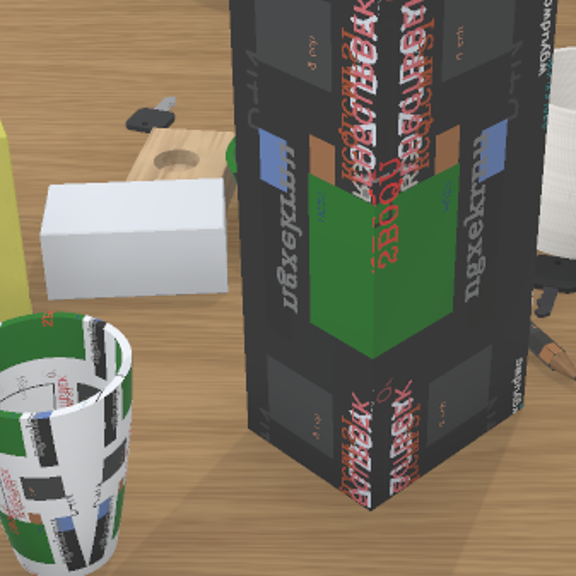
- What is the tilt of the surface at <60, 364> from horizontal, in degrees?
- Around 84 degrees.
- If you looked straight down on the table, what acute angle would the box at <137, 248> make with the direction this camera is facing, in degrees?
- Around 88 degrees.
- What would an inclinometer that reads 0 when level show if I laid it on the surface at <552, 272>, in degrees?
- Around 1 degree.
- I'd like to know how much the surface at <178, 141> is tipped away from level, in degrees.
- Around 1 degree.
